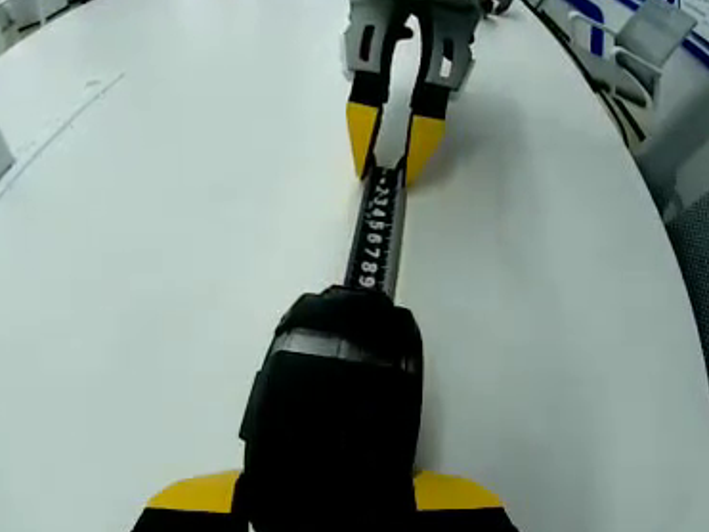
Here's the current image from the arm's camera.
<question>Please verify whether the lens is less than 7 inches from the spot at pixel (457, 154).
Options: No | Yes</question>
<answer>No</answer>
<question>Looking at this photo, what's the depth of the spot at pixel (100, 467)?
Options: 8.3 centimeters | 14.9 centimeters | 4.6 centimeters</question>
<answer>14.9 centimeters</answer>
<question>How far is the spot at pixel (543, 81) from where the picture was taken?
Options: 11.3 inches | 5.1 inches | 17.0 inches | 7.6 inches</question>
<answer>17.0 inches</answer>
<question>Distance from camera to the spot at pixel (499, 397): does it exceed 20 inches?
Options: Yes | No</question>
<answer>No</answer>
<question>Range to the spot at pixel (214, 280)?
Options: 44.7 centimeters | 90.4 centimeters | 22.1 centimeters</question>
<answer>22.1 centimeters</answer>
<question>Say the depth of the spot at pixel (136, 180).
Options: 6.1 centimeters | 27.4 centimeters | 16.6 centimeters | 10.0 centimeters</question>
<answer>27.4 centimeters</answer>
